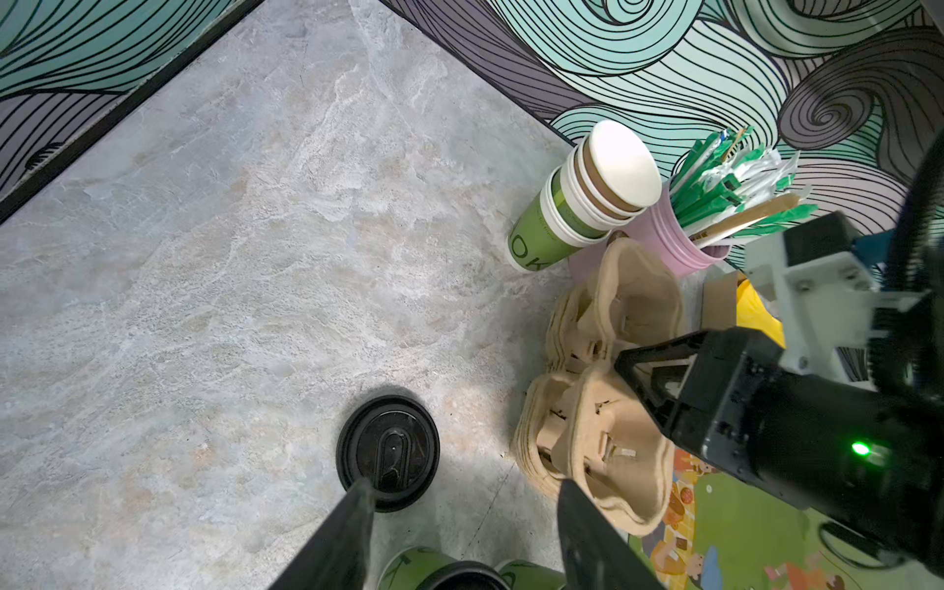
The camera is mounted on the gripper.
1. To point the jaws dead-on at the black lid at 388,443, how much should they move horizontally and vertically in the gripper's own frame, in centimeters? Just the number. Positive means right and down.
-6.3, 13.9
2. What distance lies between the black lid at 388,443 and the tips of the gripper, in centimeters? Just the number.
20.8
